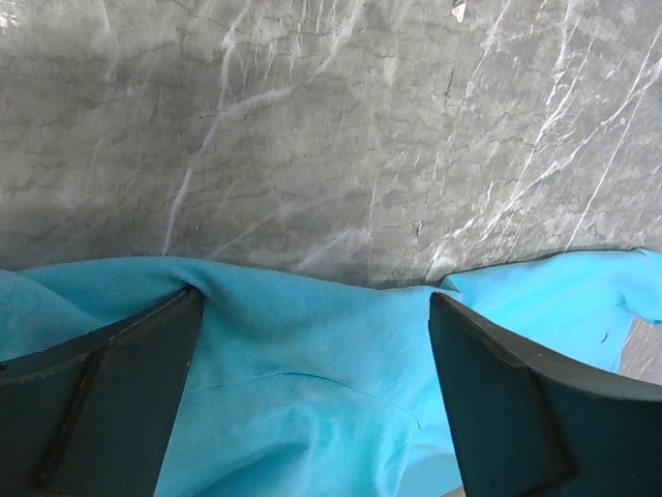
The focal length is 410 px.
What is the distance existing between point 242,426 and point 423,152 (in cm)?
15.1

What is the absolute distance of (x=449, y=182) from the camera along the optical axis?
0.709 feet

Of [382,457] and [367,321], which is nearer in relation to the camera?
[367,321]

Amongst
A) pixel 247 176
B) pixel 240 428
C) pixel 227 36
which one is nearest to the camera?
pixel 227 36

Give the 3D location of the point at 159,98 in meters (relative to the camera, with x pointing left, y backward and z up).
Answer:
(0.054, -0.127, 0.048)

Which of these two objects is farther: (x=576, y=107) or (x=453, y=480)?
(x=453, y=480)

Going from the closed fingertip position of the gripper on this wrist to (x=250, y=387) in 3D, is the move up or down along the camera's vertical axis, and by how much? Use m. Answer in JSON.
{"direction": "down", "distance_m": 0.039}

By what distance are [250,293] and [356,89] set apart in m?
0.092

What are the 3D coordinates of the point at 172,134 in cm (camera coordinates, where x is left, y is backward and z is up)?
(5.2, -13.3, 3.9)

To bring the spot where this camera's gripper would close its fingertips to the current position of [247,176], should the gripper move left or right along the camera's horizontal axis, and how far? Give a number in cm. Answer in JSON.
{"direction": "left", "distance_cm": 2.5}

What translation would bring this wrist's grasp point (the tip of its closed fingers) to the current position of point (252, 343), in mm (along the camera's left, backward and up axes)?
(25, -13, -19)

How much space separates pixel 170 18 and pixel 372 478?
0.237 metres

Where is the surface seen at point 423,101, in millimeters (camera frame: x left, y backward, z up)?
(-44, -187, 69)

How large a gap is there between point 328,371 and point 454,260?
0.107 meters

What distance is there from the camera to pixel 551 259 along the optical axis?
0.303 metres

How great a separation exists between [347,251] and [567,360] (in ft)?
0.383

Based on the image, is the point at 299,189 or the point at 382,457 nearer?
the point at 299,189

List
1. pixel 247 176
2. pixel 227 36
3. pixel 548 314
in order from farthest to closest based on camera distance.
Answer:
pixel 548 314, pixel 247 176, pixel 227 36

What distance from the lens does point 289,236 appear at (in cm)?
17.1

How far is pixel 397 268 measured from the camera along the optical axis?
21.5cm

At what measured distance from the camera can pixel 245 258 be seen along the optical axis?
16.3 centimetres

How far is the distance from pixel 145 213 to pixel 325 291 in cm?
7.5

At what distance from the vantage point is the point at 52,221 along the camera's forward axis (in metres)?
0.122

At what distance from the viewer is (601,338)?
427 millimetres

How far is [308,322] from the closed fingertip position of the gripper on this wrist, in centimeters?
2.2

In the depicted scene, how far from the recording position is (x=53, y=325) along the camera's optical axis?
0.400ft

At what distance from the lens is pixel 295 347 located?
0.556 ft
